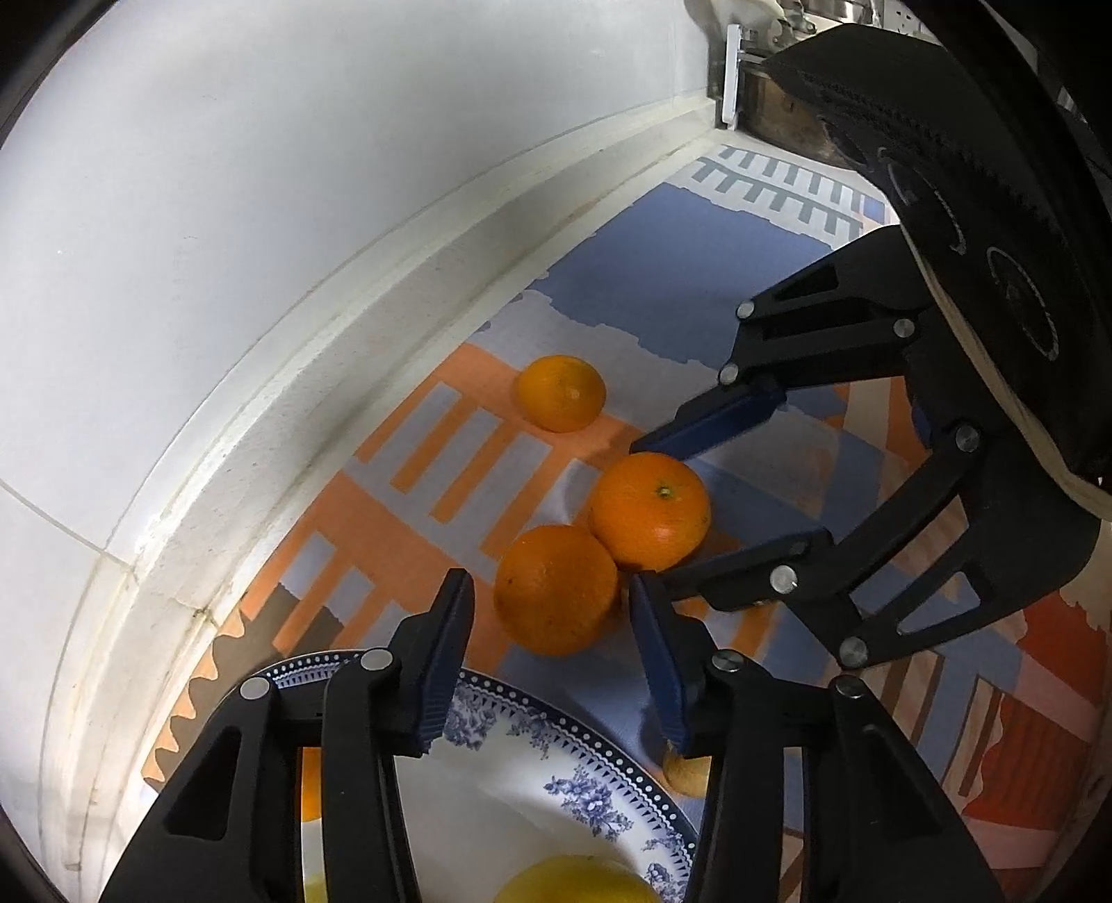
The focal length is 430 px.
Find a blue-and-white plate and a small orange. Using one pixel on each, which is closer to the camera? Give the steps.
Blue-and-white plate: pixel (519, 785), depth ≈ 10.6 cm
Small orange: pixel (557, 393), depth ≈ 16.0 cm
Comparison: 10.6 < 16.0
Closer: blue-and-white plate
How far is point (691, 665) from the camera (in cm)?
7.7
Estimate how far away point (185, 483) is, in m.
0.134
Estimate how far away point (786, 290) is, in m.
0.122
